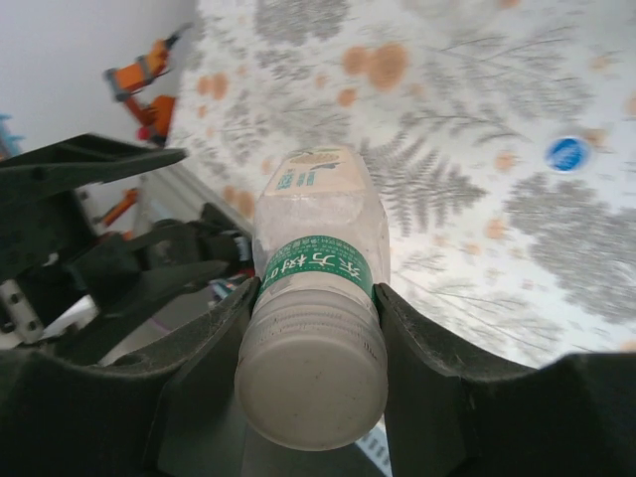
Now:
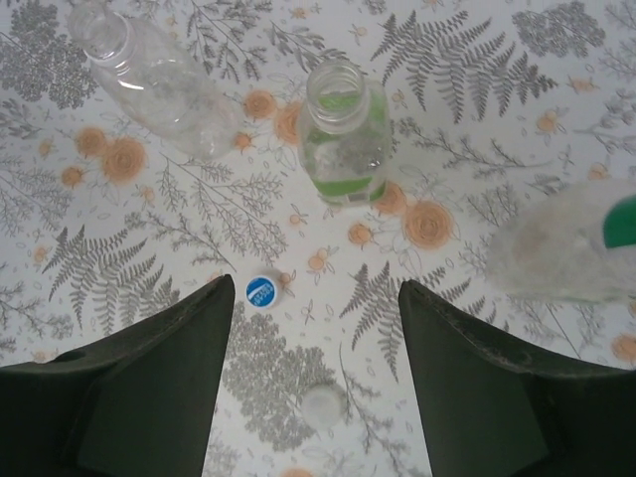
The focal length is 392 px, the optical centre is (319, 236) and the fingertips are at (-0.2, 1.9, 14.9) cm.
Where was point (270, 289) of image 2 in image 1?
[576, 150]
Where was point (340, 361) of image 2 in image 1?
out of view
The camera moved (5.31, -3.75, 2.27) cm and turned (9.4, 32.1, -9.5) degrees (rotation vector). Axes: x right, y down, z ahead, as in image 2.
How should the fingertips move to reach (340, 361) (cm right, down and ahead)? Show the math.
In image 1: out of view, so can't triangulate
Depth ≈ 32.2 cm
Right of the camera = (x − centre x) × depth / focal length = (340 − 319) × 32.2 / 392 = 1.7 cm
Down from the camera = (y − centre y) × depth / focal length = (361 − 236) × 32.2 / 392 = 10.3 cm
Offset = (right, down, depth) − fingertips = (1.7, 10.3, 32.2) − (-0.2, 1.9, 14.9) = (1.9, 8.4, 17.3) cm
Is that point where the fingertips would close? no
